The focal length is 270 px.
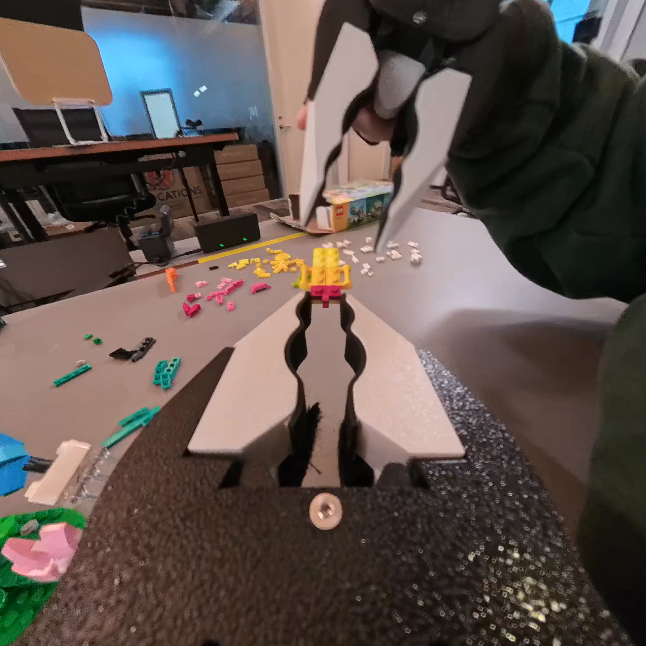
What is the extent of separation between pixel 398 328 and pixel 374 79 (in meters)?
0.231

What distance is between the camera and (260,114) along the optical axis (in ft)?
11.472

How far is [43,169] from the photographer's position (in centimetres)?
123.4

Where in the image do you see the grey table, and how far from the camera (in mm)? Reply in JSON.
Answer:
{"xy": [489, 332], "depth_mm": 303}

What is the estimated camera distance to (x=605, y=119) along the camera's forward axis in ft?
0.676

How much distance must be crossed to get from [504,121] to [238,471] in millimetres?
285

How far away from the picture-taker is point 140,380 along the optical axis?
0.276m

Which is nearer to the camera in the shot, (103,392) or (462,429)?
(462,429)

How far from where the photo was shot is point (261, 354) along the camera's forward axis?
93mm

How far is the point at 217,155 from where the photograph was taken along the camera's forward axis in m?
3.463

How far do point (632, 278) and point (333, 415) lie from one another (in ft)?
0.947

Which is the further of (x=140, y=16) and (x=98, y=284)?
(x=140, y=16)

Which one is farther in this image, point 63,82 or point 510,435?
point 63,82

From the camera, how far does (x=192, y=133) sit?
2152 mm

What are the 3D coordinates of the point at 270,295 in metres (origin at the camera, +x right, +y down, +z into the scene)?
(-0.078, -0.041, 0.404)

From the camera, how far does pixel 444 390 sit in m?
0.079

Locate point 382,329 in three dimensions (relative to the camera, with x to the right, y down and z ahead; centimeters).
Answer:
(2.3, 0.2, 10.5)

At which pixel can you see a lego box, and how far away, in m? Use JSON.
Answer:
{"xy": [353, 206], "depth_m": 0.614}

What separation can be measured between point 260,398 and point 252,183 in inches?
171.41
